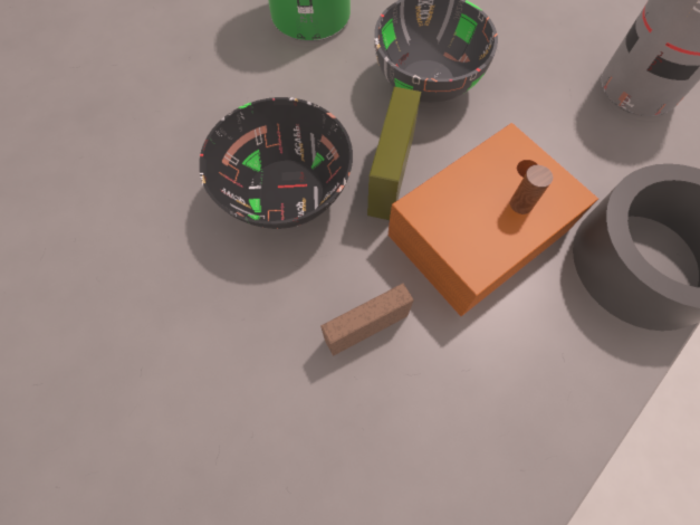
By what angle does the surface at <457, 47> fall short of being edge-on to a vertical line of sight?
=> Approx. 39°.
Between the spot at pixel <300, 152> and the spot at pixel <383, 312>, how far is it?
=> Approx. 151 mm.
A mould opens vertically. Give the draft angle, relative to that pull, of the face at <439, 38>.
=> Approx. 38°.
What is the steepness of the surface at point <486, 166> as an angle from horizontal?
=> Approx. 0°.
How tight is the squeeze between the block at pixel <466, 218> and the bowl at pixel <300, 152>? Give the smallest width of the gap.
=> Approx. 33 mm.
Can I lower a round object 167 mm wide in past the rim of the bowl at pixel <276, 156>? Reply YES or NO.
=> NO.
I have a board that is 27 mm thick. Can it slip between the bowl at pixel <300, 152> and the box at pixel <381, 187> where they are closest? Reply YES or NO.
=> NO.
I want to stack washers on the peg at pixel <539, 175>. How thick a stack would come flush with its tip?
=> Approx. 32 mm.
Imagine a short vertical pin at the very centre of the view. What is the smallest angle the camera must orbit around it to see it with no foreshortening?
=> Approx. 66°.
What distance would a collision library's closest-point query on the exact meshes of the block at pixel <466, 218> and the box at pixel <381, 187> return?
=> Approx. 6 mm.
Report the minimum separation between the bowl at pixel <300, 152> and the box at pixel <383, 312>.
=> Approx. 65 mm.
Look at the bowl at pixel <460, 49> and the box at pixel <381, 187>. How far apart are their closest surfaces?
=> Approx. 15 mm.
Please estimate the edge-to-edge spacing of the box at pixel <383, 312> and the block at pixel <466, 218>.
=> Approx. 27 mm.
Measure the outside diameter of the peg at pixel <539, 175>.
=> Approx. 15 mm.
